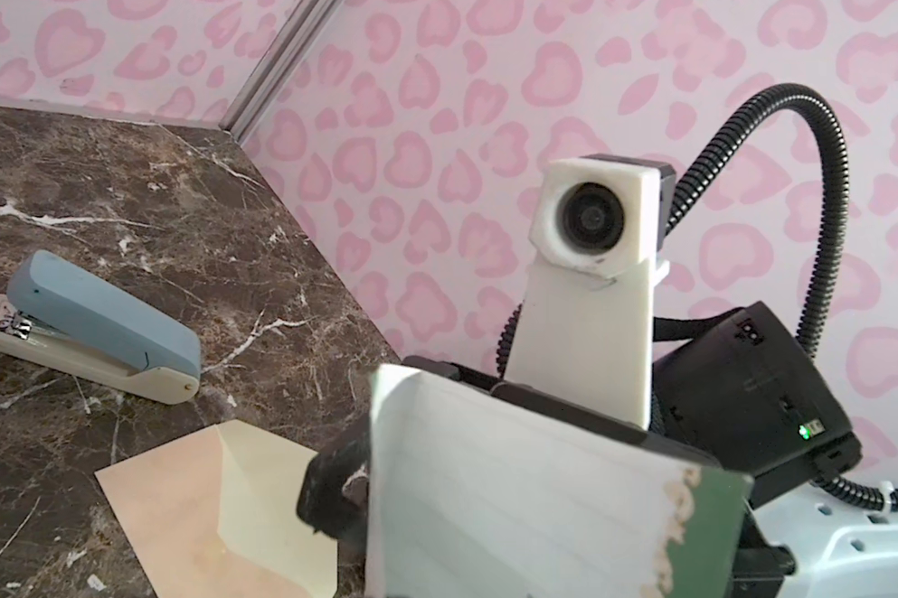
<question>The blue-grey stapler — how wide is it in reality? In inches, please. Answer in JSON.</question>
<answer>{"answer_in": 2.7}</answer>
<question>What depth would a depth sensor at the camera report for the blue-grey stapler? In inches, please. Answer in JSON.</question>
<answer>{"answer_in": 16.8}</answer>
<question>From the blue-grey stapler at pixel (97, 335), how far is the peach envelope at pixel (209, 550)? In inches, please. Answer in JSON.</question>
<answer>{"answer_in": 6.4}</answer>
